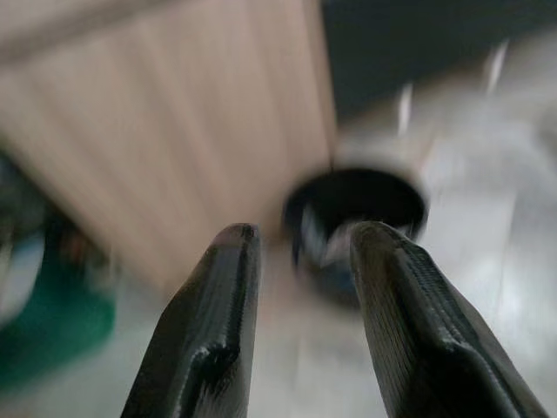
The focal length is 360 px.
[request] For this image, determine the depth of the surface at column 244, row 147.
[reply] Close to 775 millimeters.
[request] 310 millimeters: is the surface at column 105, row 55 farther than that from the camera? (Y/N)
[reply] Y
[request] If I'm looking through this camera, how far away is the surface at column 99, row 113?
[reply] Close to 603 millimeters.
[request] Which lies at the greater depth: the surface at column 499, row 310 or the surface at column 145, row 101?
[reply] I'd go with the surface at column 499, row 310.
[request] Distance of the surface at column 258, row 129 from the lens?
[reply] I'd estimate 761 millimeters.
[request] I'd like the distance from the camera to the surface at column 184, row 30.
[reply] Its depth is about 581 millimeters.
